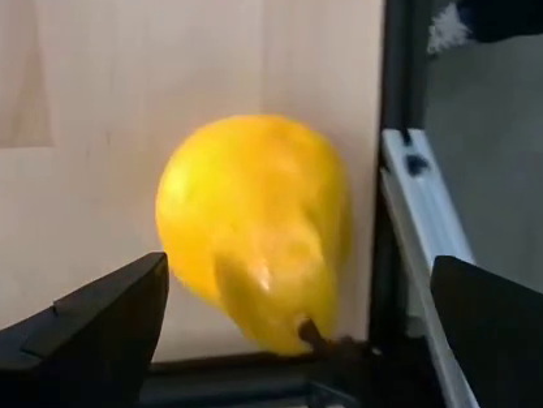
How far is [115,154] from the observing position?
211 mm

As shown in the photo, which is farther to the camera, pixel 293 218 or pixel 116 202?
pixel 116 202

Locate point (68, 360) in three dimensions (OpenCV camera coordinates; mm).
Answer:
(-31, 23, 63)

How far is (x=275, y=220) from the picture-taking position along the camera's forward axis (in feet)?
0.524

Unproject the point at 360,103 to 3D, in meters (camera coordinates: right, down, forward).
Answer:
(0.048, -0.055, 0.229)

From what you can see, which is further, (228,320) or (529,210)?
(529,210)

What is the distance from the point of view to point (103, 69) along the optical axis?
0.653 ft

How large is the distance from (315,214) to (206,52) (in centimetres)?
10.0

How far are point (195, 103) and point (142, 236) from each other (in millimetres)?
76

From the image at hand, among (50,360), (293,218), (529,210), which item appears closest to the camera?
(50,360)

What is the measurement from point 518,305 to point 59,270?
0.214 metres

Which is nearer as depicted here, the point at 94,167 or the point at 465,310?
the point at 465,310

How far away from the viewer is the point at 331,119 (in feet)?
0.749

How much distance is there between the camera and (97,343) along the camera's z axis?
71 mm

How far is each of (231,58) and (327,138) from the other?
0.067 meters

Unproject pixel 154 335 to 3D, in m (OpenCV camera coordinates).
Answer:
(-0.026, 0.030, 0.095)

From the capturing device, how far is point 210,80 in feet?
0.690

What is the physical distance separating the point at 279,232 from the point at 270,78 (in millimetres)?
95

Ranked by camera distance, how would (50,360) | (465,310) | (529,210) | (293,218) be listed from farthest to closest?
(529,210) → (293,218) → (465,310) → (50,360)

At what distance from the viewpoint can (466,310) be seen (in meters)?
0.091

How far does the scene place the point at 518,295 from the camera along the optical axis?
0.080 m

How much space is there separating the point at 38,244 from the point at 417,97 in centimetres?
21.6

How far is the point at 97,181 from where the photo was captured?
21.2cm
